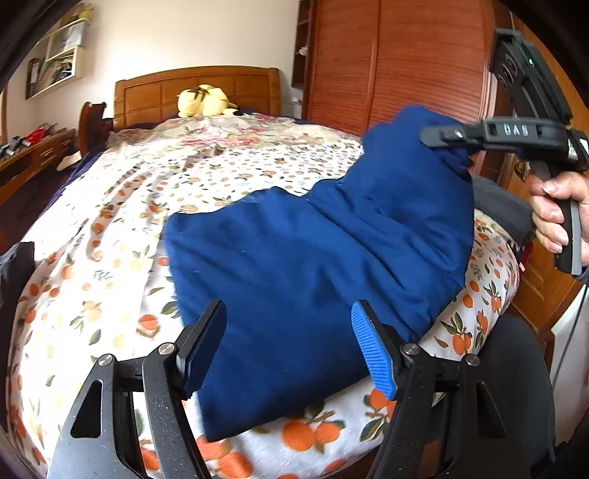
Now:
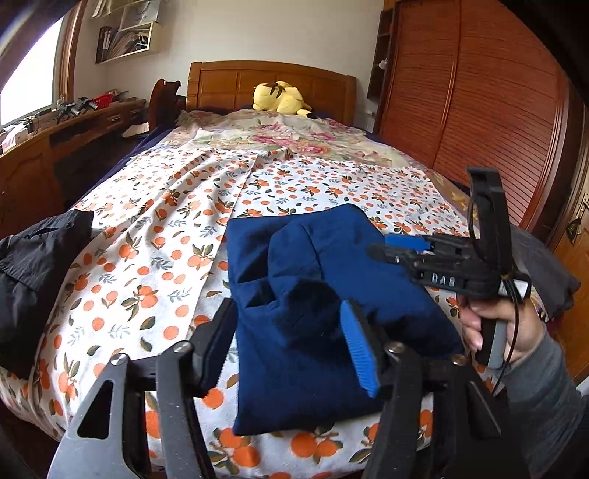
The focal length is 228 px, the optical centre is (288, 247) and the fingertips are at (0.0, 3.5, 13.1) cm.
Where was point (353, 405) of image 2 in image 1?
[336, 372]
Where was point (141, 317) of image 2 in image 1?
[88, 332]
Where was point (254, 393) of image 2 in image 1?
[217, 391]
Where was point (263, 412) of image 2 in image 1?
[232, 407]
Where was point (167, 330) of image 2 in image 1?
[116, 339]
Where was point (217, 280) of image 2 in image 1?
[159, 276]
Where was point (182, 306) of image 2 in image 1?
[127, 311]
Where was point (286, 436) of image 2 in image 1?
[273, 430]
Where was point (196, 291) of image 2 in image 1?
[139, 293]
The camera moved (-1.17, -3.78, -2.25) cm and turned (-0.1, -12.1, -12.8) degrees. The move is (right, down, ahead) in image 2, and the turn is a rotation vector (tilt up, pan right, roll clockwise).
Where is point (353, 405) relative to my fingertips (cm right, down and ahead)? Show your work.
In image 1: (336, 372)
Lens distortion: too large to triangulate
Depth by eye ≈ 15.0 cm
Right of the camera ≈ 5.4 cm
Down from the camera ≈ 13.1 cm
Offset = (right, down, depth) - fingertips = (5.4, 13.1, 15.0) - (0.0, 3.5, 13.1) = (5.4, 9.6, 1.9) cm
Between the fingers? no
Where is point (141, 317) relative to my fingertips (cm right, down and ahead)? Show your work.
In image 1: (88, 332)
Lens distortion: too large to triangulate
Depth by eye ≈ 21.7 cm
Right of the camera ≈ -17.3 cm
Down from the camera ≈ 8.2 cm
Offset = (right, down, depth) - fingertips = (-17.3, 8.2, 21.7) - (0.0, 3.5, 13.1) = (-17.3, 4.7, 8.6) cm
Between the fingers? no
